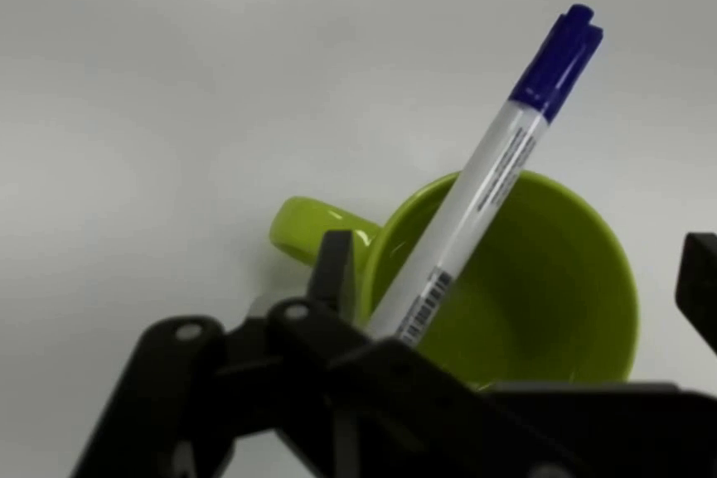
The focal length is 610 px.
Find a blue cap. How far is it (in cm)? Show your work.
Position in the image: (556, 63)
Opposite edges: (539, 48), (580, 73)
Size in the image = sqrt((580 - 539)**2 + (73 - 48)**2) = 48 px
Physical size ~ 1.4 cm
Depth = focal length * physical size / size in the image = 610 * 1.4 / 48 = 17.8 cm
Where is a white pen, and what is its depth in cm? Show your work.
Position in the image: (456, 222)
Opposite edges: (466, 164), (510, 190)
Size in the image = sqrt((510 - 466)**2 + (190 - 164)**2) = 51 px
Physical size ~ 1.4 cm
Depth = focal length * physical size / size in the image = 610 * 1.4 / 51 = 16.7 cm
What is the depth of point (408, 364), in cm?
9.3
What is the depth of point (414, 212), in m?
0.190
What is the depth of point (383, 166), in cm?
28.7
